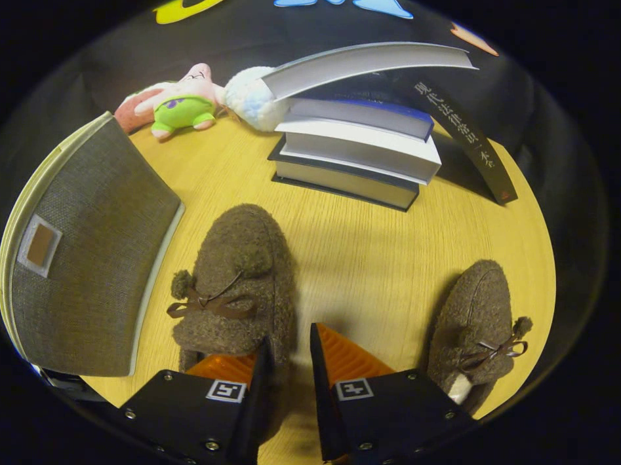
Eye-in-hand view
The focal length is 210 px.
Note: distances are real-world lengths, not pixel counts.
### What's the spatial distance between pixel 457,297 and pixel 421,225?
About 10 centimeters, straight-line.

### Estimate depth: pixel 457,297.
I'd estimate 14 centimeters.

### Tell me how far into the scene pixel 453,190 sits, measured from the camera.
Pixel 453,190 sits about 24 centimeters away.

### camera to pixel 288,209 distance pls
Looks like 23 centimeters.

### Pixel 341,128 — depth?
Looks like 19 centimeters.

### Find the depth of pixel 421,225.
Roughly 22 centimeters from the viewpoint.

